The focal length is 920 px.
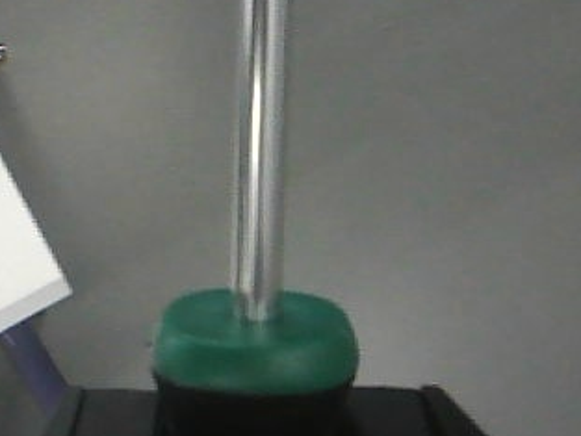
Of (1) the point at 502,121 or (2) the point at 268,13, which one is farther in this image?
(1) the point at 502,121

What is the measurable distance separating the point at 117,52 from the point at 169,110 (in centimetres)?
22.8

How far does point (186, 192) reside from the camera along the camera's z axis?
163.3cm

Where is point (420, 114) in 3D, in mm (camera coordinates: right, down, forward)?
(231, -186, 1655)

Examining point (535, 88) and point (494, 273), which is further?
point (535, 88)

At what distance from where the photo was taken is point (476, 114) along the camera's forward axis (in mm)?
1637

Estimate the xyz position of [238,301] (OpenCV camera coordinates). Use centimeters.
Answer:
(-0.6, 0.9, 10.4)

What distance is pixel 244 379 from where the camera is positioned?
0.317 feet

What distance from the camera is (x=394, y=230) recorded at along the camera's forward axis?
150.5 centimetres

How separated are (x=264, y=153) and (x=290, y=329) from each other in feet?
0.065

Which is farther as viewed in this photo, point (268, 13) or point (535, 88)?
point (535, 88)

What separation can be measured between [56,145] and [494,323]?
2.936ft

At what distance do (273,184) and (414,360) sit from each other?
1286 millimetres

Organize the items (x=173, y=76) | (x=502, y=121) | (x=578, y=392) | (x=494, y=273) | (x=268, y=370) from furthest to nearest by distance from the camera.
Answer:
1. (x=173, y=76)
2. (x=502, y=121)
3. (x=494, y=273)
4. (x=578, y=392)
5. (x=268, y=370)

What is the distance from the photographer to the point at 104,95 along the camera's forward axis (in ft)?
5.999

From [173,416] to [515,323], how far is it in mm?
1324

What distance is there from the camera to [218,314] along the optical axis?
10.6cm

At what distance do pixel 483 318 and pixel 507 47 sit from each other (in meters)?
0.594

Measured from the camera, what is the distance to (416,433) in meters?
0.101

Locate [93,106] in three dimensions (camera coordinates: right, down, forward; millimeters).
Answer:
(-391, -222, 1814)

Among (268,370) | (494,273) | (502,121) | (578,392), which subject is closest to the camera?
(268,370)

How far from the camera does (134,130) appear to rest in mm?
1751

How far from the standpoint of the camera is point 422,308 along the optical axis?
1.408 metres
